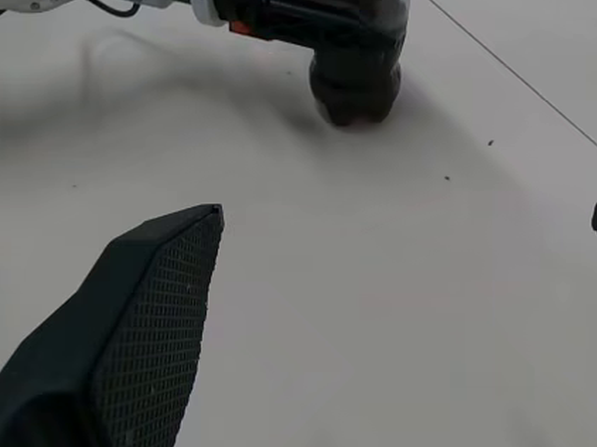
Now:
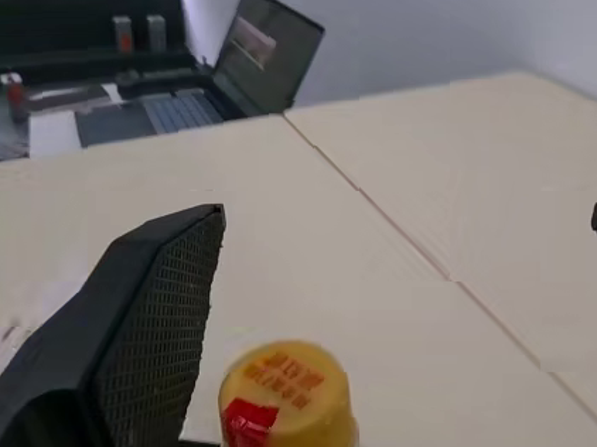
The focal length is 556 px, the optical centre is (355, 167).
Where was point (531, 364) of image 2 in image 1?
[513, 80]
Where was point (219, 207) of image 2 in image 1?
on the gripper
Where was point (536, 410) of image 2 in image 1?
[510, 106]
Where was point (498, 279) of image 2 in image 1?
[499, 28]
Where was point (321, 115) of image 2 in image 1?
out of view
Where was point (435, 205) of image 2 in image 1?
out of view
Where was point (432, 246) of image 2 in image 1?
[446, 4]
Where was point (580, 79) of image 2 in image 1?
out of view
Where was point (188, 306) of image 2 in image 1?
on the gripper
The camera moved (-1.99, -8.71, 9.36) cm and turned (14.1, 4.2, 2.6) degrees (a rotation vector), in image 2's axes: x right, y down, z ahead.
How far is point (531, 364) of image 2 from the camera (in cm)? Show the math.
In image 1: (513, 80)
Lens distortion: small
With the camera's turn undone = (513, 80) rotated by (-14.1, -4.2, -2.6) degrees = (467, 212)
Disparity in y = 212 - 364 = -152 px
Pixels from centre = 212 - 167 = 45 px
Depth = (focal length × move down - pixels from centre × move ahead) / disparity = (556 × (-8.71) - 45 × 9.36) / (-152) = (-4842.76 - 421.2) / (-152) = -5263.96 / (-152) = 34.6 cm
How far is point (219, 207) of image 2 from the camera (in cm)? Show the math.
In image 1: it moves with the camera, so can't triangulate
Depth ≈ 10.3 cm
